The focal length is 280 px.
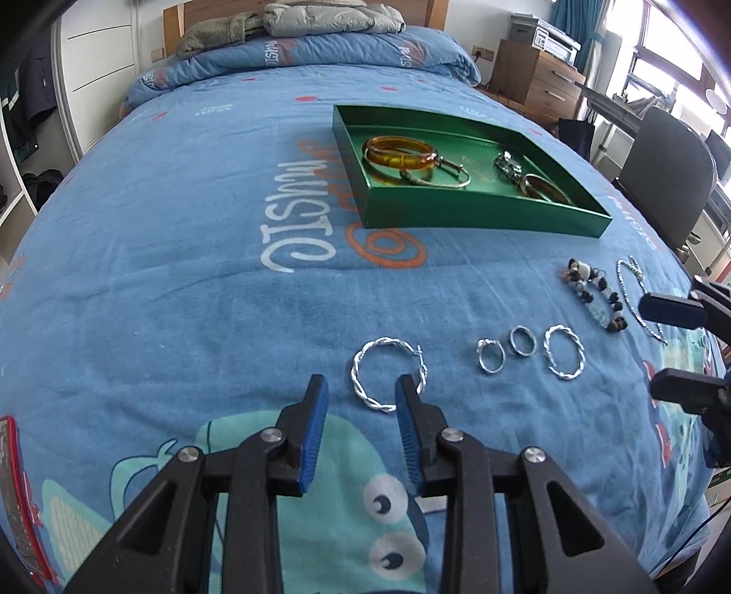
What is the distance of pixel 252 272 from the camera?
16.4cm

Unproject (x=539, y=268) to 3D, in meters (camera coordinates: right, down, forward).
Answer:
(0.142, -0.032, 0.191)

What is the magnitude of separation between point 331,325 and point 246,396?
2.30 inches

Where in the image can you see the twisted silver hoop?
[388,375]

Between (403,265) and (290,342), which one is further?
(403,265)

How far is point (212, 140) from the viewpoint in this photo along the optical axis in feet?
0.938

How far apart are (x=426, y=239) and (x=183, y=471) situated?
191mm

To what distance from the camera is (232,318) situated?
147mm

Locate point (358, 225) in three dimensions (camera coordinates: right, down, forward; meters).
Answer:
(-0.002, -0.058, 0.194)

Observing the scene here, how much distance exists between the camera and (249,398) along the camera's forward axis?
0.125 m

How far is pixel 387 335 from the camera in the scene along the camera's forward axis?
0.151 metres

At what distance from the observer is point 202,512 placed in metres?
0.051

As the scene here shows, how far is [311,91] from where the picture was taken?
1.492ft

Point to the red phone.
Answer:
(18,494)

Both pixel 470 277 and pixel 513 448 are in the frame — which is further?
pixel 470 277

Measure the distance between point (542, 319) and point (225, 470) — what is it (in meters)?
0.197

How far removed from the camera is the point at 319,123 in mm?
319

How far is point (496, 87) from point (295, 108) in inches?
69.35

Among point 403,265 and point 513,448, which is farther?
point 403,265
